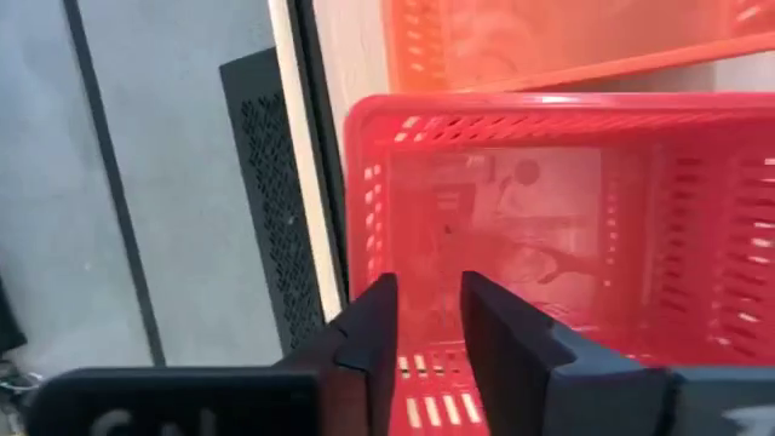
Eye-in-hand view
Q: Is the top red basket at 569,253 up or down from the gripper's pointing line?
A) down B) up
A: A) down
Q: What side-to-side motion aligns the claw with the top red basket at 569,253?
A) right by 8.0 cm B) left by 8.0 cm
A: A) right by 8.0 cm
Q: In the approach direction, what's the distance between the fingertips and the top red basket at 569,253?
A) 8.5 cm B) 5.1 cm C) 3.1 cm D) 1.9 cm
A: A) 8.5 cm
